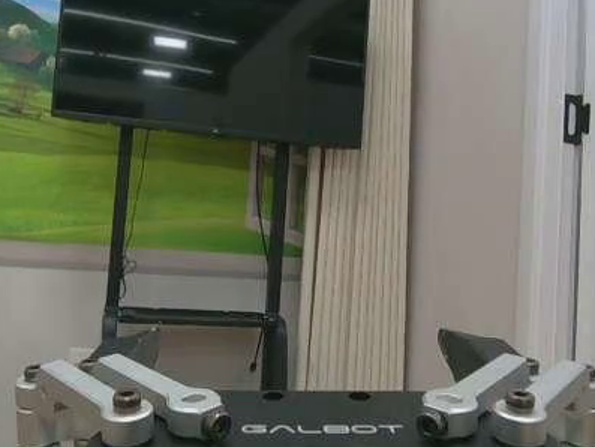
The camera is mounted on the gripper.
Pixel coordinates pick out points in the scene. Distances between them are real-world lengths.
Prompt: how far between the spot at (327, 78) and the spot at (340, 356)
Response: Around 0.93 m.

Prompt: how far between the spot at (481, 302) and the spot at (291, 80)
Response: Around 0.89 m.

Prompt: how far between the spot at (391, 272) and the spot at (526, 131)
Response: Around 0.73 m.

